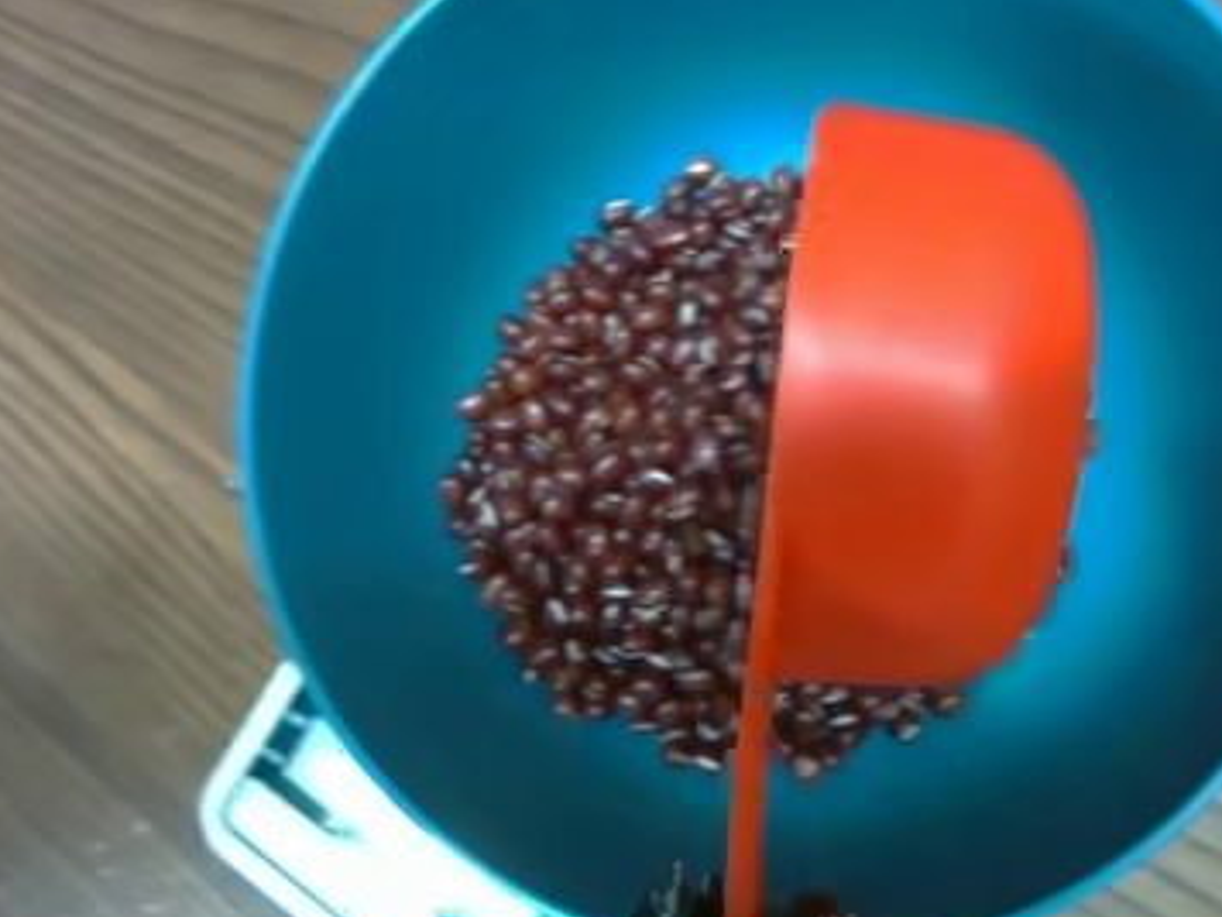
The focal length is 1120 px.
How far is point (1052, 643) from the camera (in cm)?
21.3
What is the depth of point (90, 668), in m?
0.28
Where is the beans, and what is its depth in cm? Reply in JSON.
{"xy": [595, 523], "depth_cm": 20.7}
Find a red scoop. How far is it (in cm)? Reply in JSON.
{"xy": [928, 389], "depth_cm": 11.0}
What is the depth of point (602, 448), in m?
0.21
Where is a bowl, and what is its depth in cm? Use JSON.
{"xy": [375, 376], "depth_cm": 19.8}
